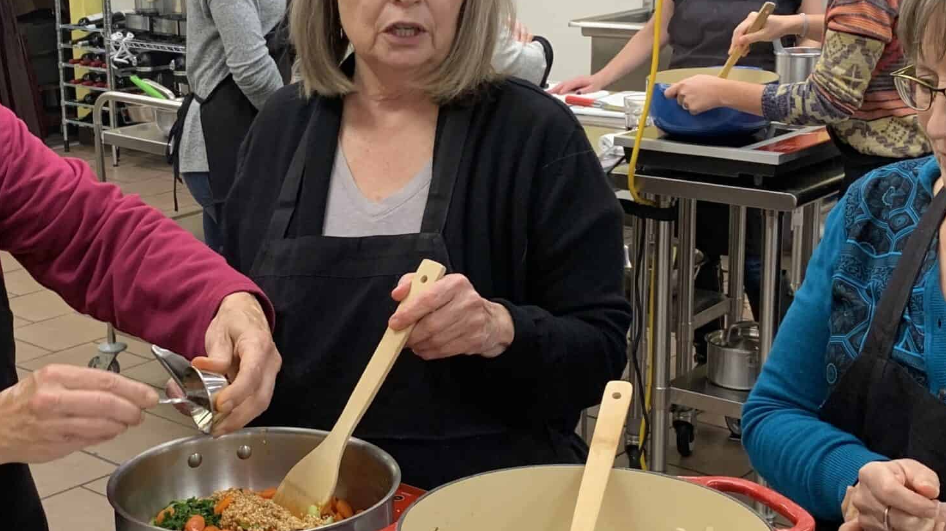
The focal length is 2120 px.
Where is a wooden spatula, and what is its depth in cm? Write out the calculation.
Pixel: (332, 448)
Endpoints: (293, 510), (437, 264)
Size in the image = sqrt((437 - 293)^2 + (510 - 264)^2) = 285 px
True size: about 23.8 cm
Distance from the camera = focal length * true size / size in the image = 2120 * 23.8 / 285 = 177.0 cm
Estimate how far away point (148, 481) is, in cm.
176.5
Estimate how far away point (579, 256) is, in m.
2.154
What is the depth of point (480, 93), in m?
2.201
